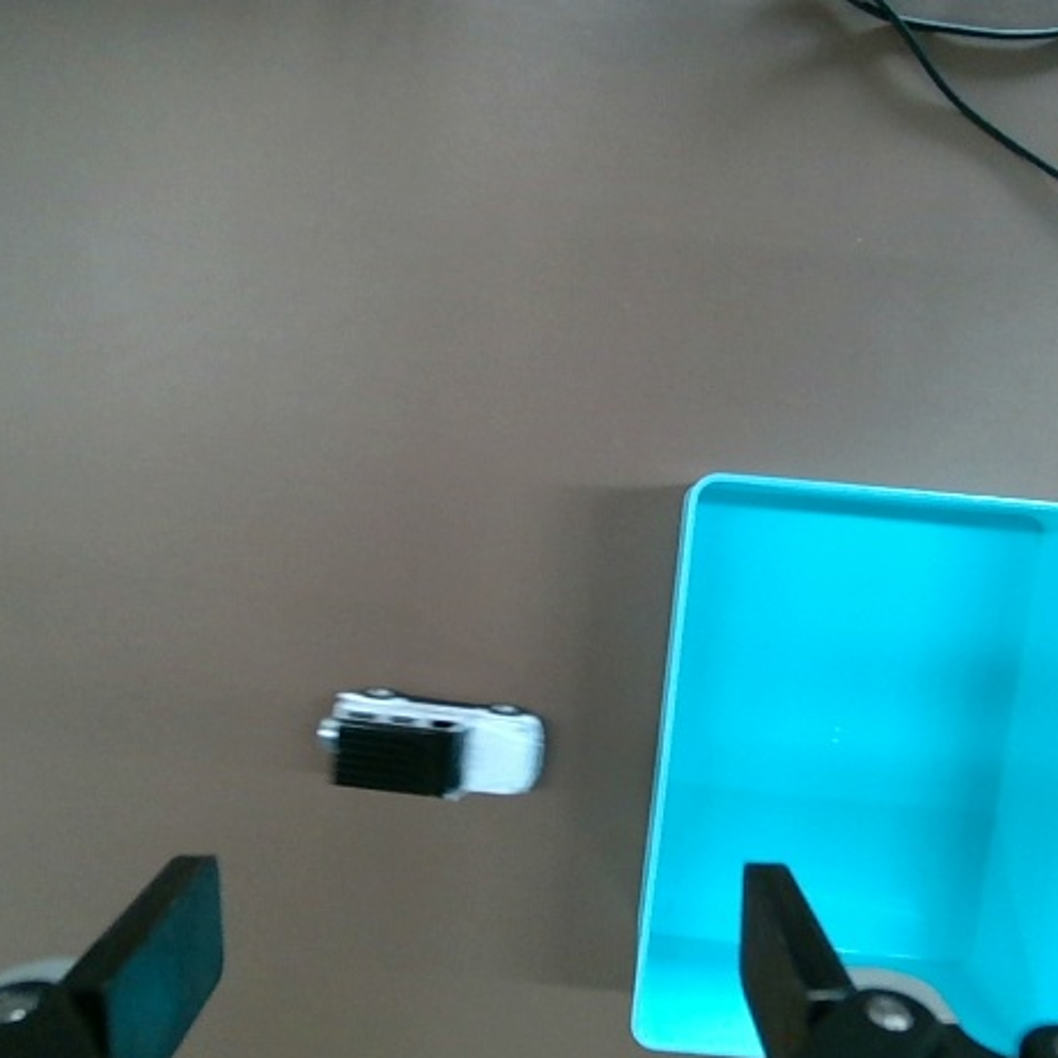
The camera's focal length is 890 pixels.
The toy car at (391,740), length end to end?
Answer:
approximately 0.144 m
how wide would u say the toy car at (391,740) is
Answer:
approximately 0.056 m
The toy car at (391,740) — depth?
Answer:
approximately 0.547 m
